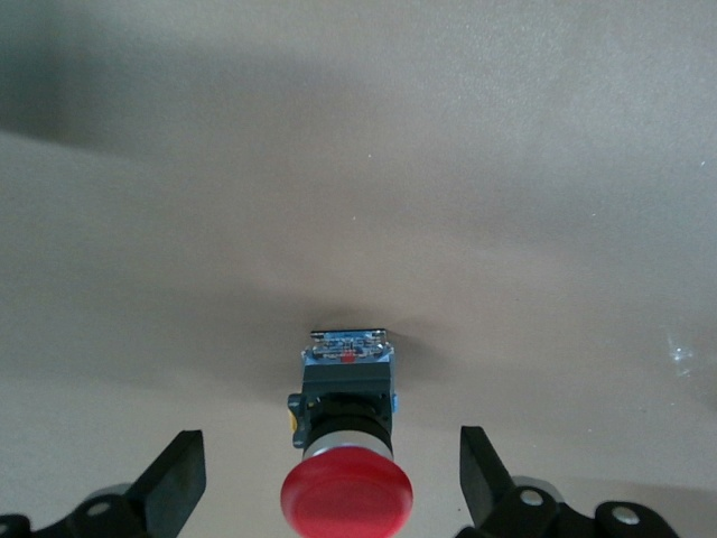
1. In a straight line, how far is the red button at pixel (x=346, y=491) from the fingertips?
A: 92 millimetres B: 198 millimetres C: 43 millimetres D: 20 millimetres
C
